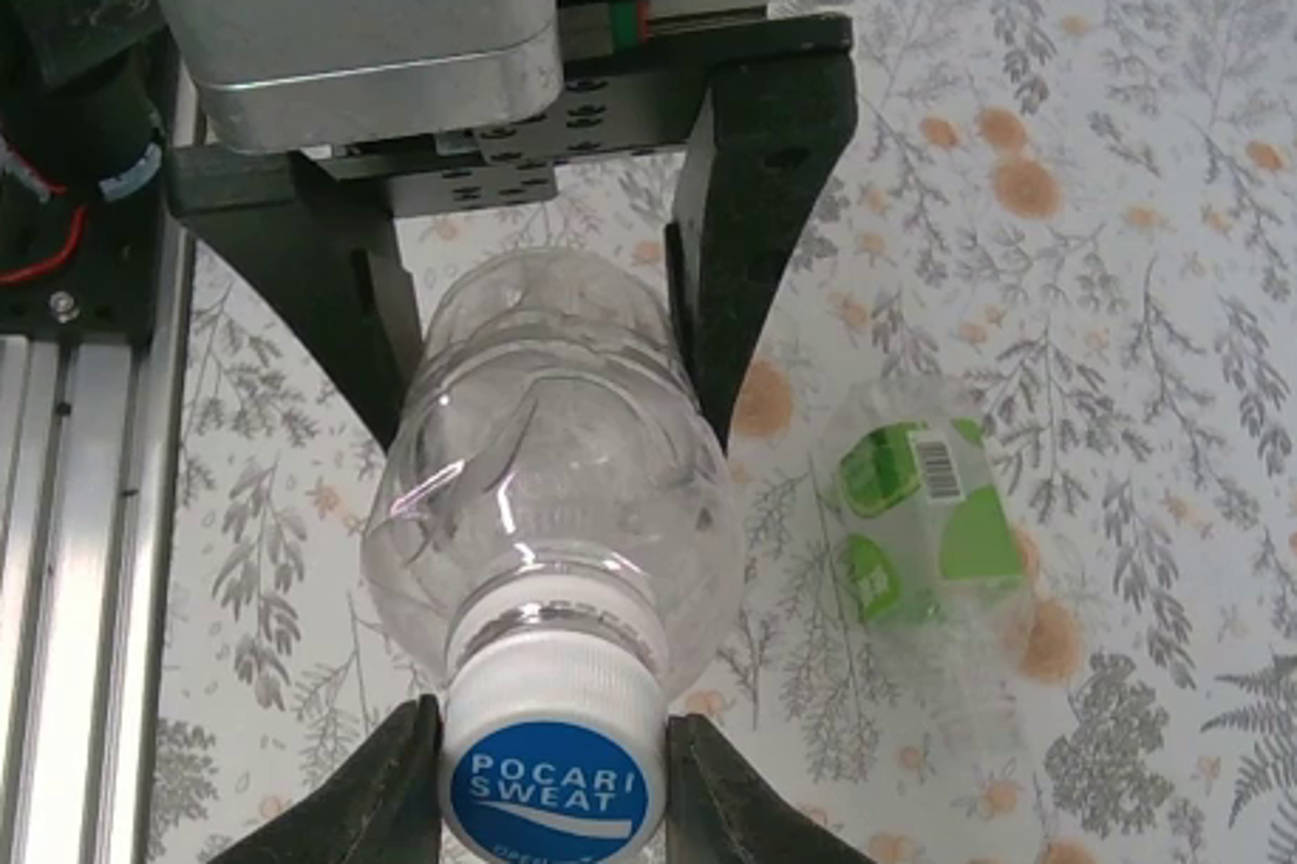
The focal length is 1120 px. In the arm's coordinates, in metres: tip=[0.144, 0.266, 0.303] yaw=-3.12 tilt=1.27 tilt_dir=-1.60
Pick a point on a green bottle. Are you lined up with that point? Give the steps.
Green bottle: pixel (918, 514)
Where the gripper would land if lowered straight down: (556, 736)
Offset right in the image ~ 0.185 m
Offset up in the image ~ 0.164 m
Image right, in the arm's axes = (cos(yaw), sin(yaw)) = (cos(-3.12), sin(-3.12)) = (-1.000, -0.022)
Image up, in the arm's axes = (-sin(yaw), cos(yaw)) = (0.022, -1.000)
Move = offset right * image right + offset up * image up = 0.185 * (-1.000, -0.022) + 0.164 * (0.022, -1.000) = (-0.181, -0.168) m
New position = tip + move = (0.144, 0.266) + (-0.181, -0.168) = (-0.037, 0.098) m
Distance to move = sqrt((-0.181)**2 + (-0.168)**2) = 0.247 m
Lined up (within 0.02 m)? 0.247 >= 0.02, so no
